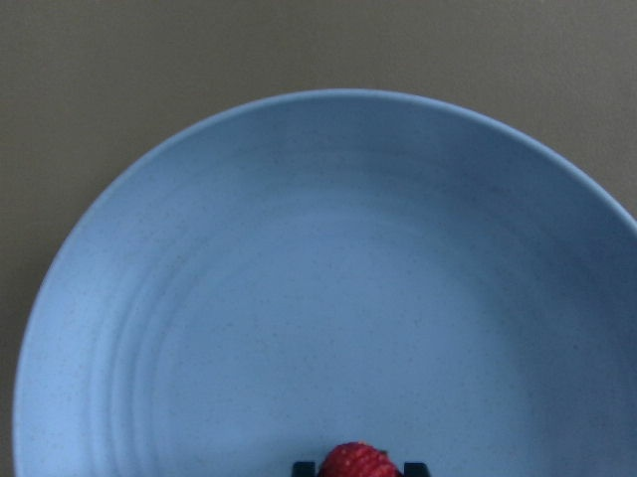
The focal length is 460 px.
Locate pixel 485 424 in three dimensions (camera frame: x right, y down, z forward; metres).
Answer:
(0.057, 0.064, 0.157)

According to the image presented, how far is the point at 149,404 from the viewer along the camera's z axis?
173 mm

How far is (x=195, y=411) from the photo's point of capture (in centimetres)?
17.5

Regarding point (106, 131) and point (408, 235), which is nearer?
point (408, 235)

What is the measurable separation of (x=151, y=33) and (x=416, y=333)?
6.22 inches

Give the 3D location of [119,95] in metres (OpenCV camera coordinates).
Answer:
(-0.082, -0.058, 0.190)

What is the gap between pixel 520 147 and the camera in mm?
139

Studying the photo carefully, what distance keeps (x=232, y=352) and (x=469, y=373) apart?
8.6 centimetres

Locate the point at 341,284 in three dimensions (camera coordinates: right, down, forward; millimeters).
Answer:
(8, 17, 167)

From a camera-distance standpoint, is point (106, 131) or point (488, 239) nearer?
point (488, 239)

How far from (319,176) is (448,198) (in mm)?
45

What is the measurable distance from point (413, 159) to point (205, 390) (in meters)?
0.114

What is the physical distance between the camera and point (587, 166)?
0.156 m

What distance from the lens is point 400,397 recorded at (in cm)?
16.2

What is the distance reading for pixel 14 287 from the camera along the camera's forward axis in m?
0.197

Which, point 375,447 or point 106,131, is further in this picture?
point 106,131

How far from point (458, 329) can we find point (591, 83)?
9.6 cm

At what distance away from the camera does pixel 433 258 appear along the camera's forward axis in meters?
0.162

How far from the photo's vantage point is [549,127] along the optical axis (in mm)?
159

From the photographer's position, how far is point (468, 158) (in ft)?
0.483

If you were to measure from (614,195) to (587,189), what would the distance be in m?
0.027
